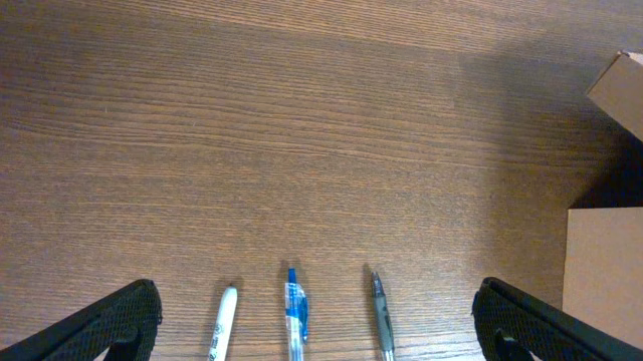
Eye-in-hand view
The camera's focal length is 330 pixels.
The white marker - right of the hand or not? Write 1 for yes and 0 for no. 0
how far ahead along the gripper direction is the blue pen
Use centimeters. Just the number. 10.5
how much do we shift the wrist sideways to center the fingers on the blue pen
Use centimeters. 1.9 left
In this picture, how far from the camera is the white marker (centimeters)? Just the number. 23.1
